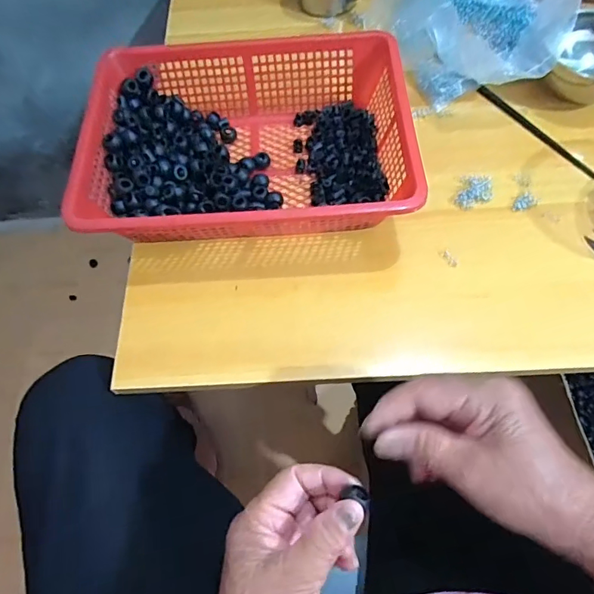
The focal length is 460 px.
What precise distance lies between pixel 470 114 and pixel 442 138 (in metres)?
0.05

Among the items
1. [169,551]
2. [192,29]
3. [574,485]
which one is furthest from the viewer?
[192,29]

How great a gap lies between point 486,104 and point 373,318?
0.29 metres

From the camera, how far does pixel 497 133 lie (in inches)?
19.39

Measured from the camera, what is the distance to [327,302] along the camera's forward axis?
41.4cm

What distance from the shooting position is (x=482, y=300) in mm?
424

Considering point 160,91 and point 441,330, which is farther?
point 160,91

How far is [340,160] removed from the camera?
46.4 centimetres

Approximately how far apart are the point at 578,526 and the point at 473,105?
43.3cm

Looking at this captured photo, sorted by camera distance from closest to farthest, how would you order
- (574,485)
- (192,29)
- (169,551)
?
(574,485), (169,551), (192,29)

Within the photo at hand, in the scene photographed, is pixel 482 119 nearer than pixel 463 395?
No

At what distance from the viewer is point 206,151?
468mm

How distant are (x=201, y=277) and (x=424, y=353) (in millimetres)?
215

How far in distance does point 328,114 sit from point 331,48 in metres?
0.06

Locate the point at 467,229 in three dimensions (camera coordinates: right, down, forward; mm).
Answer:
(162, -65, 440)

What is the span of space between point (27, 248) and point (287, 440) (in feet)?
2.53

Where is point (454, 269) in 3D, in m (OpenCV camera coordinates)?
(0.145, -0.025, 0.424)

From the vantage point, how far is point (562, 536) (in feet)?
0.78

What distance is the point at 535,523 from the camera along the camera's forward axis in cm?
24.2

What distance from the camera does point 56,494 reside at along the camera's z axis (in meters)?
0.34

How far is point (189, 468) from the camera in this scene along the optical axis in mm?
407

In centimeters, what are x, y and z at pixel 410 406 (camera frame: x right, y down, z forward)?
(6.9, 6.7, 28.4)

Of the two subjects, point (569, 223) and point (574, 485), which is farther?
point (569, 223)
